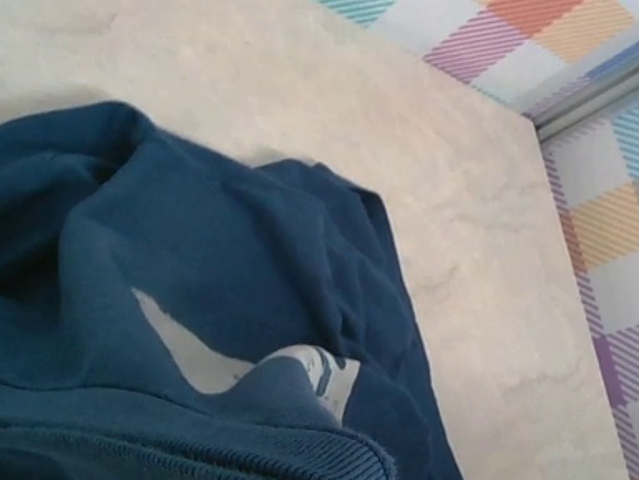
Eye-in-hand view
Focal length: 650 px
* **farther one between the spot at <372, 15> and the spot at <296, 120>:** spot at <372, 15>
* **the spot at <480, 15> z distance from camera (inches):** 27.0
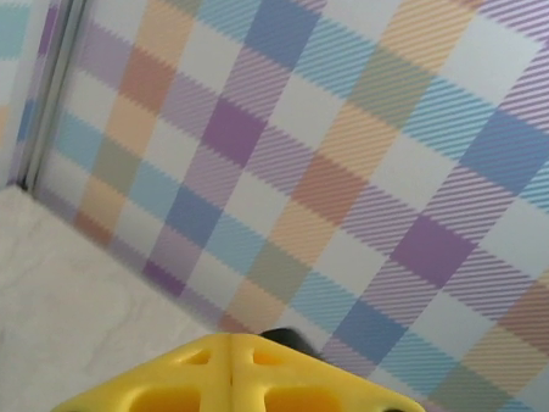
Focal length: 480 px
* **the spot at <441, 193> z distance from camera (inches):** 27.4
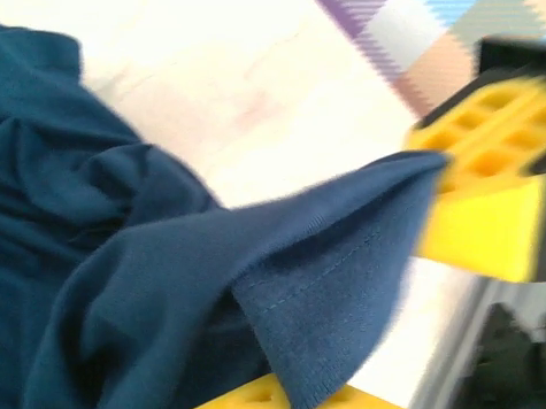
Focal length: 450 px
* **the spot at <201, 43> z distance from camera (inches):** 18.4
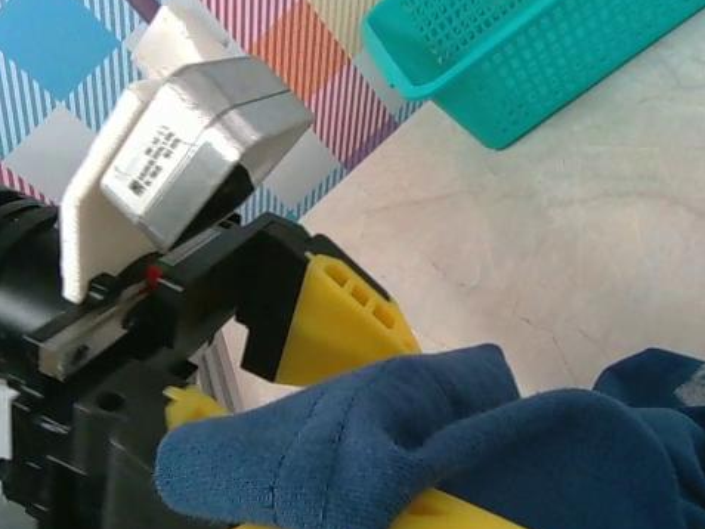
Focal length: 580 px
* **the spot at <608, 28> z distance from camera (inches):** 17.8
